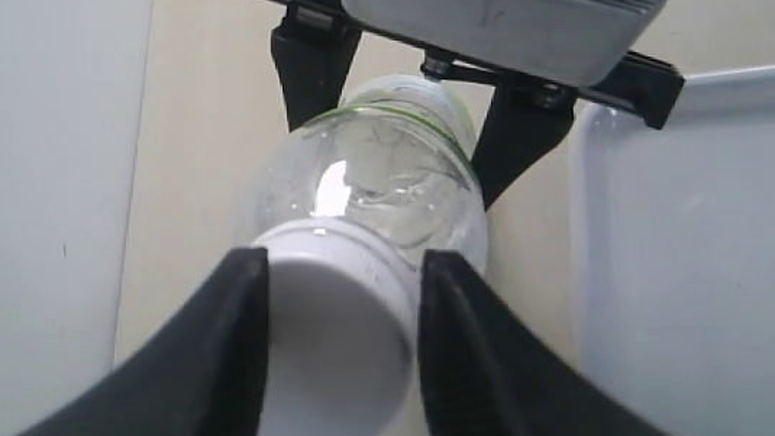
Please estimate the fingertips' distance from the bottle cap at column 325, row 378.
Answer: about 14 millimeters
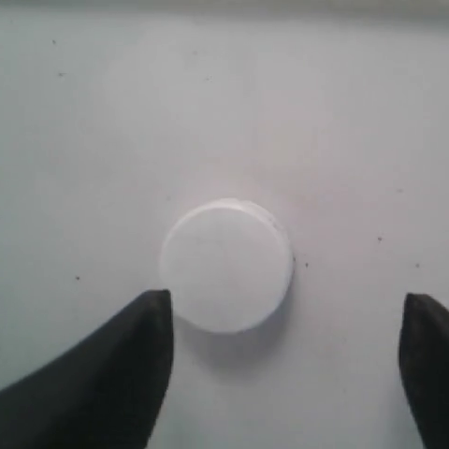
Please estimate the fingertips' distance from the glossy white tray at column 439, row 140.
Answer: about 79 millimeters
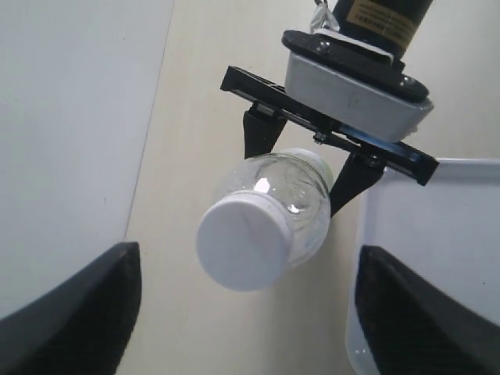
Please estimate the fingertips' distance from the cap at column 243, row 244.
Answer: about 29 millimeters
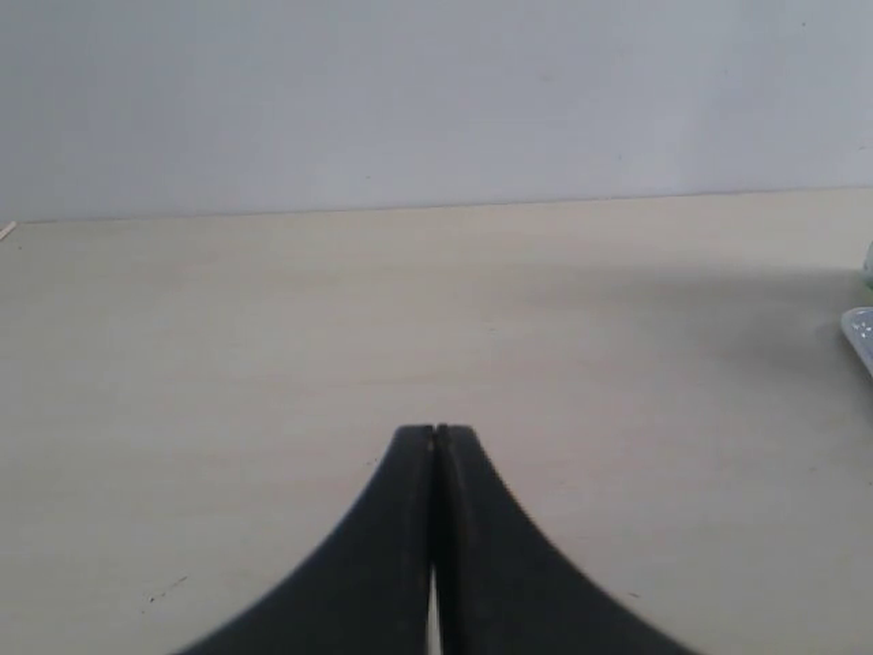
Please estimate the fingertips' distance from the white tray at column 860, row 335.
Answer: about 442 millimeters
